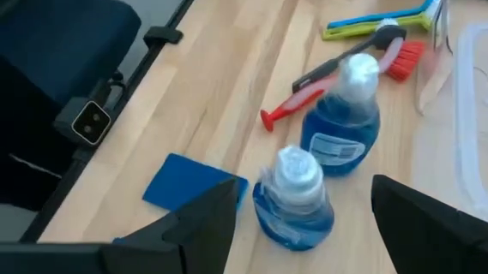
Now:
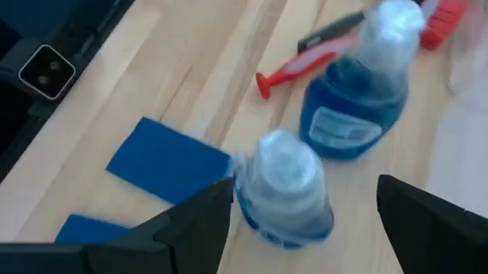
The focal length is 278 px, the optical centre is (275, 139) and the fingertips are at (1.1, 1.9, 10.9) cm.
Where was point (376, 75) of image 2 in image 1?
[353, 105]
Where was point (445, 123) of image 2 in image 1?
[419, 139]
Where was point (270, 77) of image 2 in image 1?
[272, 113]
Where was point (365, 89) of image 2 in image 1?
[347, 116]
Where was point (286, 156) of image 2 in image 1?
[297, 157]
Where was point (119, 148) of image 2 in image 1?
[152, 180]
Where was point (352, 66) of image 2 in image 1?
[335, 100]
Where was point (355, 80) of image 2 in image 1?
[339, 109]
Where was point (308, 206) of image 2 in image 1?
[314, 195]
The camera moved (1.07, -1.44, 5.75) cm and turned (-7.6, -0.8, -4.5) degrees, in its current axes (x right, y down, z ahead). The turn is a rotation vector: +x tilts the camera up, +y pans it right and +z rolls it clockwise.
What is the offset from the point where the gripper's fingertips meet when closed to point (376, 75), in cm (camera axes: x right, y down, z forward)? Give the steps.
Same point in image 1: (353, 105)
Lens distortion: small
Corrected for the turn = (353, 105) rotated by (7.6, 0.8, 4.5) degrees = (363, 73)
Shift in x = 363 - 376 = -13 px
Pixels from centre = 363 - 275 = 88 px
Depth = (focal length × move right - pixels from centre × move ahead) / shift = (278 × 1.07 - 88 × 5.75) / (-13) = (297.46 - 506) / (-13) = -208.54 / (-13) = 16.0 cm
Right of the camera = (x - centre x) × depth / focal length = (376 - 275) × 16.0 / 278 = 5.8 cm
Down from the camera = (y - centre y) × depth / focal length = (75 - 139) × 16.0 / 278 = -3.7 cm
From the fingertips = (right, down, depth) - fingertips = (5.8, -3.7, 16.0) - (1.1, 1.9, 10.9) = (4.7, -5.6, 5.1) cm
Between the fingers? no
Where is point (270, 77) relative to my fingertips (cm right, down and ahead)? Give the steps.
Same point in image 1: (272, 113)
Lens distortion: small
Corrected for the turn = (272, 113) rotated by (7.6, 0.8, 4.5) degrees = (279, 75)
Shift in x = 279 - 270 = 9 px, too small to triangulate
Depth ≈ 28.7 cm
Right of the camera = (x - centre x) × depth / focal length = (270 - 275) × 28.7 / 278 = -0.5 cm
Down from the camera = (y - centre y) × depth / focal length = (77 - 139) × 28.7 / 278 = -6.4 cm
From the fingertips = (right, down, depth) - fingertips = (-0.5, -6.4, 28.7) - (1.1, 1.9, 10.9) = (-1.6, -8.3, 17.8) cm
Between the fingers? no
